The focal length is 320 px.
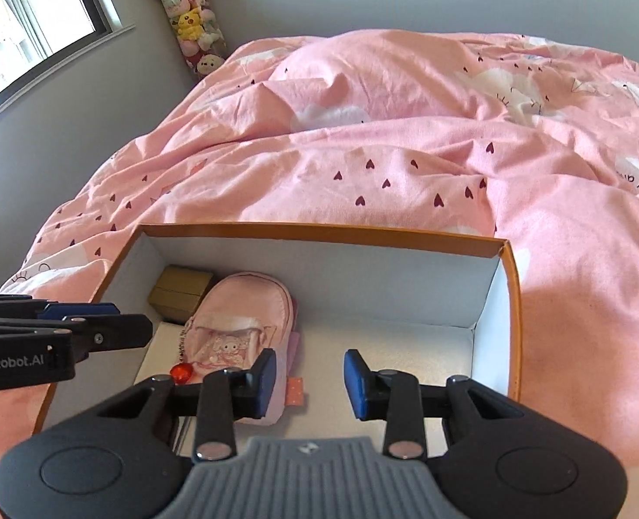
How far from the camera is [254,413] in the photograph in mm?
88

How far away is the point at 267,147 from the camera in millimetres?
483

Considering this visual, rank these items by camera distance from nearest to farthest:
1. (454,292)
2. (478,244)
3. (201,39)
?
(478,244)
(454,292)
(201,39)

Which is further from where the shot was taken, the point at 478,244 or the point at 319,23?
the point at 319,23

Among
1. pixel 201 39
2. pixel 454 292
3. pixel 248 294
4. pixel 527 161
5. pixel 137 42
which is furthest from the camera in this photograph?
pixel 201 39

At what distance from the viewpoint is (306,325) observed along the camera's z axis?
29.2 centimetres

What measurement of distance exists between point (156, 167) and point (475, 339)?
0.543 meters

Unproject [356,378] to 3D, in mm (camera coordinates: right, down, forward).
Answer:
(12, 39, 102)

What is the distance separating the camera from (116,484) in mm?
37

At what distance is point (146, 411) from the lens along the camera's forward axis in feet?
0.208

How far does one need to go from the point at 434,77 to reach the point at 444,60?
81 millimetres

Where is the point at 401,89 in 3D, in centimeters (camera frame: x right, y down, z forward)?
(12.3, -25.6, 43.2)

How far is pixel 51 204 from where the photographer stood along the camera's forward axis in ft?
3.407

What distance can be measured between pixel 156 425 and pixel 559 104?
72.2 centimetres

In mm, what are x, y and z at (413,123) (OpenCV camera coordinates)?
(127, -184, 401)

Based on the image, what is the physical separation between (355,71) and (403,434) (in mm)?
510

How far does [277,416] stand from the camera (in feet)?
0.713

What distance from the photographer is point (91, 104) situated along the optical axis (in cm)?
113.8

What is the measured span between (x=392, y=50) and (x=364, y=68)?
6.5cm

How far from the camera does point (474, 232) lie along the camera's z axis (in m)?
0.288

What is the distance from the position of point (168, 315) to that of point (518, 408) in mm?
292

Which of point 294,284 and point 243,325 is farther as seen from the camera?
point 294,284

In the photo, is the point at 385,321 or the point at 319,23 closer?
the point at 385,321
